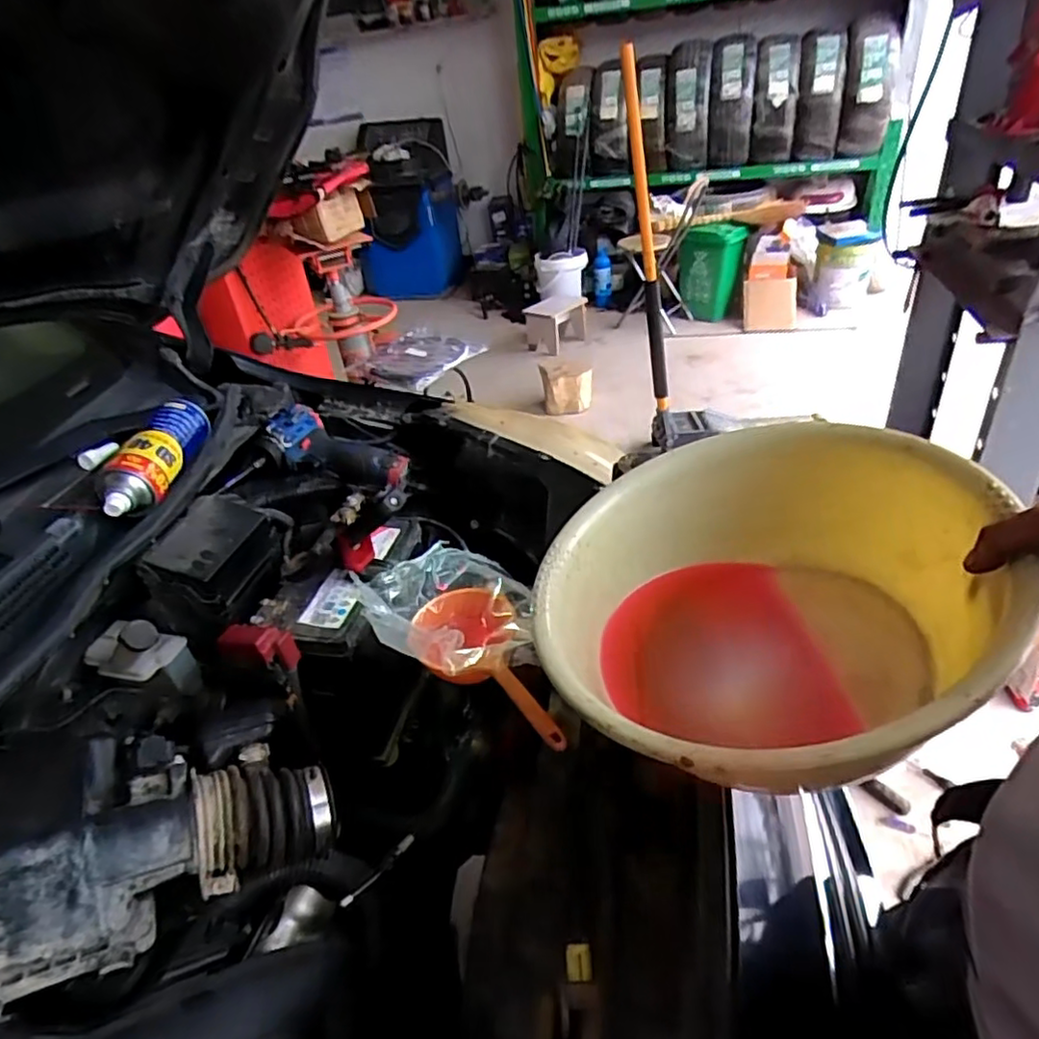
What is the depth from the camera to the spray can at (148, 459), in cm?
75.3
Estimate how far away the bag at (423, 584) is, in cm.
67.3
